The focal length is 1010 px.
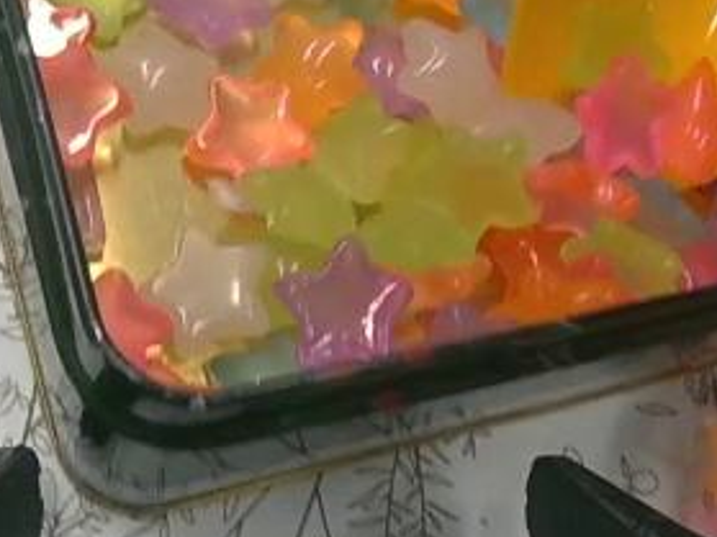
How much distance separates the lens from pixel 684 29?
0.192 m

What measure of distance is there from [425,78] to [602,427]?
0.071 m

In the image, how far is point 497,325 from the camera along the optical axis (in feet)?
0.557

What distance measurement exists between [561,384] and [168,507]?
0.074m

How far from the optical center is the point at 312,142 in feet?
0.586

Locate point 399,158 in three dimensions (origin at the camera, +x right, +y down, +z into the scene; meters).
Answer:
(0.007, -0.019, 0.180)

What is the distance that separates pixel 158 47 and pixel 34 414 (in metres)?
0.069

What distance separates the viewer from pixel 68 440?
0.502 ft

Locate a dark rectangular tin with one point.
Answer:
(86, 404)

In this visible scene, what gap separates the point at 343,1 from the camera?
0.195m

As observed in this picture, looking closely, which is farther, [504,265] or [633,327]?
[504,265]

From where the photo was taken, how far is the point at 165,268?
163mm

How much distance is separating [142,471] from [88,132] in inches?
2.27

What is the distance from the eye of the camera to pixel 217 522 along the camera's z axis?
0.509ft

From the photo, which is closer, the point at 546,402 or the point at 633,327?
the point at 633,327

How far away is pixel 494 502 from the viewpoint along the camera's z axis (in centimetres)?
17.1

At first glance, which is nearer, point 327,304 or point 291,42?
point 327,304

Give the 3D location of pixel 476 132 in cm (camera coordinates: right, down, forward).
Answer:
(2.1, -2.4, 18.6)
